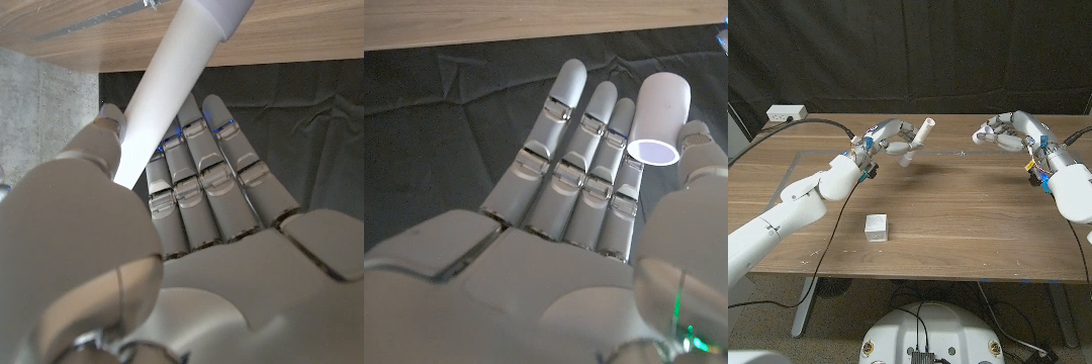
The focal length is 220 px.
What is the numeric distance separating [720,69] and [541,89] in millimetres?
562

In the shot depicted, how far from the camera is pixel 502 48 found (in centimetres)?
55.4

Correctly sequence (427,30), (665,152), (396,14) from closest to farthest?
(665,152) < (396,14) < (427,30)

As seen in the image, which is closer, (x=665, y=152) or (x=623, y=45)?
(x=665, y=152)

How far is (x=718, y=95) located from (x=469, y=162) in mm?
742

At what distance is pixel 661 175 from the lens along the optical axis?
625 millimetres

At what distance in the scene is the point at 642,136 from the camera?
0.116 metres

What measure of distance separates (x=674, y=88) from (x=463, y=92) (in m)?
0.526

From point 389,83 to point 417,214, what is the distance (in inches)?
10.03

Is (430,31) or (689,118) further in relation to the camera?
(689,118)

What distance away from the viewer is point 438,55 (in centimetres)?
55.1

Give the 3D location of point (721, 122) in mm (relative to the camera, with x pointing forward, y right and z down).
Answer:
(621, 565, -181)

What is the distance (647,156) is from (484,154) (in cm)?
50.0

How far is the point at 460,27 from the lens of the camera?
47.5 centimetres

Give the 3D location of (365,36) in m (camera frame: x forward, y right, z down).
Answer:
(0.477, -0.290, -0.225)

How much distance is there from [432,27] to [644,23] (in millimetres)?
468

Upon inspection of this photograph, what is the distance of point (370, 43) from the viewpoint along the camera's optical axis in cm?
49.5

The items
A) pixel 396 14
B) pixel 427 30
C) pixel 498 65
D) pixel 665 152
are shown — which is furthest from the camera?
pixel 498 65

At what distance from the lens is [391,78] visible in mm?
552

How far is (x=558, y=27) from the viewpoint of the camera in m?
0.519

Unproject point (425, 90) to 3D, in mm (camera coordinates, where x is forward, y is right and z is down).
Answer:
(560, -241, -177)

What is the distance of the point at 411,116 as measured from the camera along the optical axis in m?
0.564

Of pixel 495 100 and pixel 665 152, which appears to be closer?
pixel 665 152
